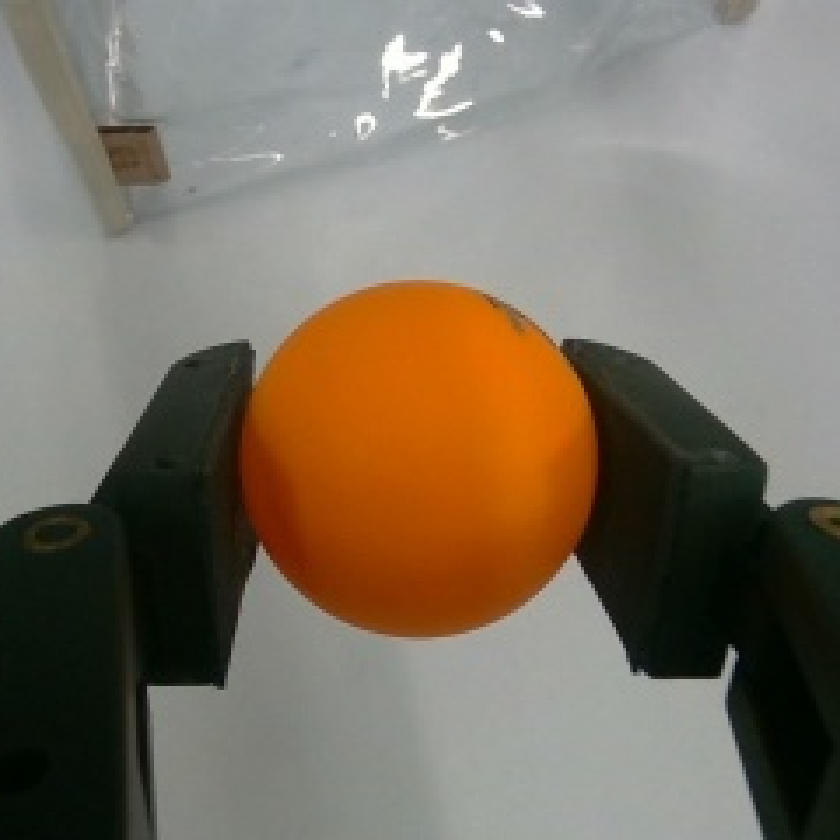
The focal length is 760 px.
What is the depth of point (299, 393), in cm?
8.9
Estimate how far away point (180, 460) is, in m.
0.08
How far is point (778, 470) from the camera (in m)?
0.27
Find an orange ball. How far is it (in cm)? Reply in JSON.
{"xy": [421, 453], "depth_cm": 8.3}
